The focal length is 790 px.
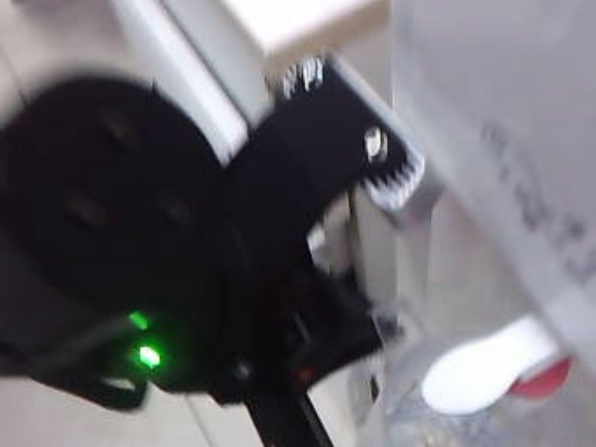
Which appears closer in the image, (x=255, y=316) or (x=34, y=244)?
(x=34, y=244)

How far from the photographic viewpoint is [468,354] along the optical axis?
251 millimetres

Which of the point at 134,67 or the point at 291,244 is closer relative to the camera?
the point at 291,244

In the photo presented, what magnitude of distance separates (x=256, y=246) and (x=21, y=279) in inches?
4.19

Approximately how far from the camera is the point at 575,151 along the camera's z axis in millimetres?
184

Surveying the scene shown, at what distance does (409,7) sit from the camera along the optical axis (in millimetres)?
231

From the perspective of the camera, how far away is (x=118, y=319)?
184 millimetres

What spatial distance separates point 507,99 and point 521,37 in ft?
0.069

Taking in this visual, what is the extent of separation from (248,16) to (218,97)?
23.8 centimetres

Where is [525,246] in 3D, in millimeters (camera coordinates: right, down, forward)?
(66, 7, 232)

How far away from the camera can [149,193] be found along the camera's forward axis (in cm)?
18.3

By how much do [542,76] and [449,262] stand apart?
16.1cm

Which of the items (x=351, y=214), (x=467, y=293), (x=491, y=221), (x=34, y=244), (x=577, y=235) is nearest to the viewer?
(x=34, y=244)

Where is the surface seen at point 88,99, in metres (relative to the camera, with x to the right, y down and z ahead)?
(-0.047, -0.028, 0.180)

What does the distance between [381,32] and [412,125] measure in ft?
0.532

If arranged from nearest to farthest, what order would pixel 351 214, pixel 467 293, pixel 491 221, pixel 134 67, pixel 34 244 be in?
pixel 34 244
pixel 491 221
pixel 467 293
pixel 351 214
pixel 134 67

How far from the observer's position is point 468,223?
0.298m

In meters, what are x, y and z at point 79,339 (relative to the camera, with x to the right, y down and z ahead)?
(-0.055, 0.029, 0.200)

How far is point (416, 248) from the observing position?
33.5cm

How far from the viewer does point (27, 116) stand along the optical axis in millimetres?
171

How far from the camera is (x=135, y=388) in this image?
0.279 meters

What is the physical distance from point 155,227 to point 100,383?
3.93 inches

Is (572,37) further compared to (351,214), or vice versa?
(351,214)
